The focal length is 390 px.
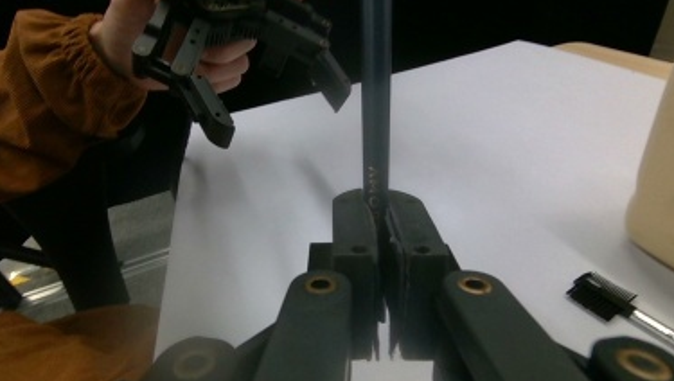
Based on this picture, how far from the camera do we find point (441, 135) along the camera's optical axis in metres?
0.379

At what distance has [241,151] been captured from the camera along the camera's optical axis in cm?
42.5

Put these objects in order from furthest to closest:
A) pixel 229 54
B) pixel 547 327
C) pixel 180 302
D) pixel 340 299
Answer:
pixel 229 54
pixel 180 302
pixel 547 327
pixel 340 299

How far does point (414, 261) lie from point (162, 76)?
0.668 feet

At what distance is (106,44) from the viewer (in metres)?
0.283

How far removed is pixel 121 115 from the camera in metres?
0.326

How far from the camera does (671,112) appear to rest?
0.590 ft

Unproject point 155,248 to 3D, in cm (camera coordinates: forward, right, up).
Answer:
(129.0, -60.2, -19.4)

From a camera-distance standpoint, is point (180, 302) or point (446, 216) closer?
point (180, 302)

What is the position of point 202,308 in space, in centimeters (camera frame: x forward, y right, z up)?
(24.6, -8.6, -7.5)

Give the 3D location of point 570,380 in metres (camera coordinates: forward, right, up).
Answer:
(0.048, 0.029, -0.024)

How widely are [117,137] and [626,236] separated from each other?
421mm

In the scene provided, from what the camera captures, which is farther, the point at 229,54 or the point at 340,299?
the point at 229,54

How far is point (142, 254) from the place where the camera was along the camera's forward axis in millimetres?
1280

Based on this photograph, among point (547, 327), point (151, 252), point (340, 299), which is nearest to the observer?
point (340, 299)

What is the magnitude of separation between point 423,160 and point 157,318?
31.5 centimetres

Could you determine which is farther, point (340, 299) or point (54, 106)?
point (54, 106)

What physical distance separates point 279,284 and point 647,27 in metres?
1.350

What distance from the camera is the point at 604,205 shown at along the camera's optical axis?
261 mm

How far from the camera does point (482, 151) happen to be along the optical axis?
34.4 cm

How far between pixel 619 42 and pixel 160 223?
5.132 ft

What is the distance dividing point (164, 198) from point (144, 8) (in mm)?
1415

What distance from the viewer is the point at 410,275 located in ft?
0.244
